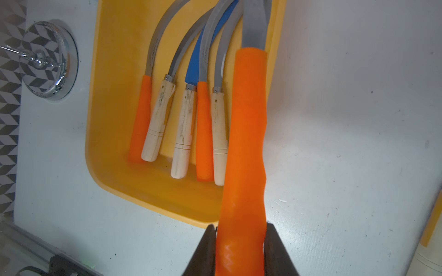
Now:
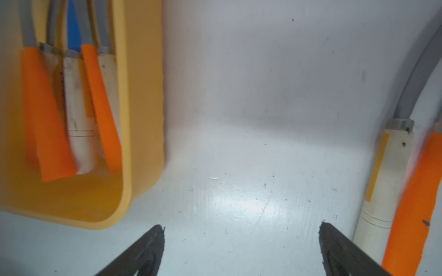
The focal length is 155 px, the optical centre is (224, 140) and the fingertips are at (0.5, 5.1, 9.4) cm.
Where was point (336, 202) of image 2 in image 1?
[391, 241]
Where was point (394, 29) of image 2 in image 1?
out of view
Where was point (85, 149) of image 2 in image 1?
[184, 159]
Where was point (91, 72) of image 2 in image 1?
[201, 102]
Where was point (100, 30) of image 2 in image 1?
[216, 74]
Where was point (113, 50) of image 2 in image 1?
[223, 90]
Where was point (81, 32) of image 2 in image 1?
[199, 72]
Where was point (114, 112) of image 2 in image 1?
[215, 136]
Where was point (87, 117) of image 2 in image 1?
[190, 135]
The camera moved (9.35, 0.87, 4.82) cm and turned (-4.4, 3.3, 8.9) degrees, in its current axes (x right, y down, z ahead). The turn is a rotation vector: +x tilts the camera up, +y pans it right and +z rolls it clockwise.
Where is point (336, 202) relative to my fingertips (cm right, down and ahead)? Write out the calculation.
Match in image 1: (391, 241)
Lens distortion: small
Corrected for the turn = (391, 241) rotated by (4.4, -3.3, -8.9) degrees = (378, 196)
Disparity in x = 378 - 336 = 42 px
Pixels from centre = 378 - 224 = 154 px
Depth = (focal length * move right - pixels from centre * move ahead) / disparity = (155 * 9.35 - 154 * 4.82) / 42 = (1449.25 - 742.28) / 42 = 706.97 / 42 = 16.8 cm
Right of the camera: about 12.1 cm
Down from the camera: about 6.3 cm
Offset = (right, down, depth) - fingertips = (12.1, 6.3, 16.8) - (0.5, 5.1, 9.4) = (11.6, 1.2, 7.4) cm
Would the fingertips close on that exact spot? no
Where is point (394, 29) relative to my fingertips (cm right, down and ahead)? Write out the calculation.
Match in image 1: out of view, so can't triangulate
Estimated depth: about 13.3 cm
Right of the camera: about 14.6 cm
Down from the camera: about -9.0 cm
Offset = (right, down, depth) - fingertips = (14.6, -9.0, 13.3) - (0.5, 5.1, 9.4) = (14.1, -14.1, 3.9) cm
Would the fingertips close on that exact spot? no
